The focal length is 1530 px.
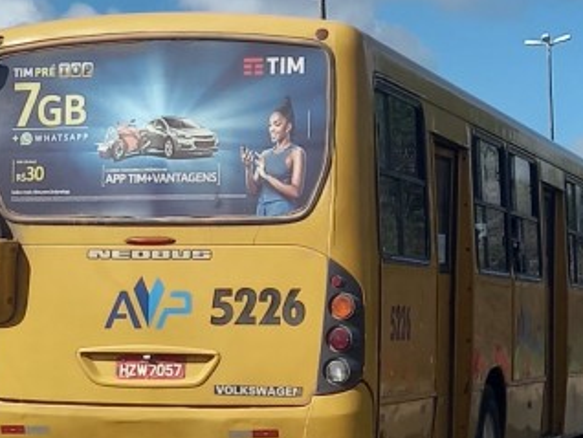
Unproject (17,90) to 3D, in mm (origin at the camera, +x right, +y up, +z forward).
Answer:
(-1660, 777, 9253)

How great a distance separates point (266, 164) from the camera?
879cm

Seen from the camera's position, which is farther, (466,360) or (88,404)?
(466,360)

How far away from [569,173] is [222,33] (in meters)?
6.69

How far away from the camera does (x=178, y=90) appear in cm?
901

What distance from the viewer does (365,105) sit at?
8.92 meters

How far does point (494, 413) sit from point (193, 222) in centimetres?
383

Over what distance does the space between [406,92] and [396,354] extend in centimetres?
173

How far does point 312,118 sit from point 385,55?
0.91 metres

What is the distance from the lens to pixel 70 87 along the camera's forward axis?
9.16 m

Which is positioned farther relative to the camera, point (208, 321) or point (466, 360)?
point (466, 360)

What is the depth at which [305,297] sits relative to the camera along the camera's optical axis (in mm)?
8612

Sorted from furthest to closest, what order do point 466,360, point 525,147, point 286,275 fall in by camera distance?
point 525,147 > point 466,360 > point 286,275

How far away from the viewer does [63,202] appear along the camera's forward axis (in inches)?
355

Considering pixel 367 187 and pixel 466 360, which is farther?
pixel 466 360

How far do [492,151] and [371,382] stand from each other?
143 inches

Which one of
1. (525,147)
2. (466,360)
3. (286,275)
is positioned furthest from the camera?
(525,147)

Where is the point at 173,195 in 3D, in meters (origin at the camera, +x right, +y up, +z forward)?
(-0.69, 0.14, 8.86)

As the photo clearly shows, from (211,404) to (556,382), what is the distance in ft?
20.7

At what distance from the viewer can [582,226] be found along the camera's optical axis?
50.8 feet

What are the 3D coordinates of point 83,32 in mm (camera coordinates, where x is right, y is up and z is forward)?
(-1253, 1126, 9210)

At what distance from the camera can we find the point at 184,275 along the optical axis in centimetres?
877

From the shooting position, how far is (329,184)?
868cm
